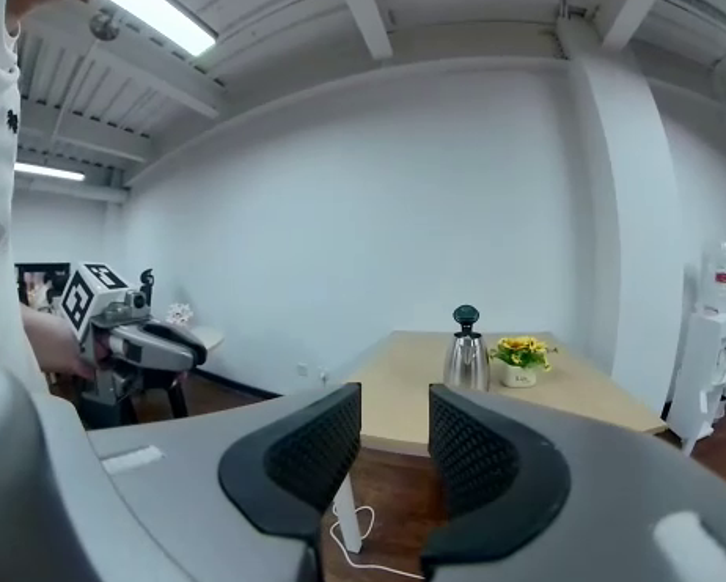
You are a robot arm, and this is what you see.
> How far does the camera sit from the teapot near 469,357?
approximately 0.678 meters
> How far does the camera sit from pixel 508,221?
approximately 1.252 meters
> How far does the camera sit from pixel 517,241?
approximately 1.248 meters
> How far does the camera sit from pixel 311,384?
approximately 1.906 meters
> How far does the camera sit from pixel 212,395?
approximately 2.170 meters
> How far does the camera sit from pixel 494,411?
approximately 0.078 meters
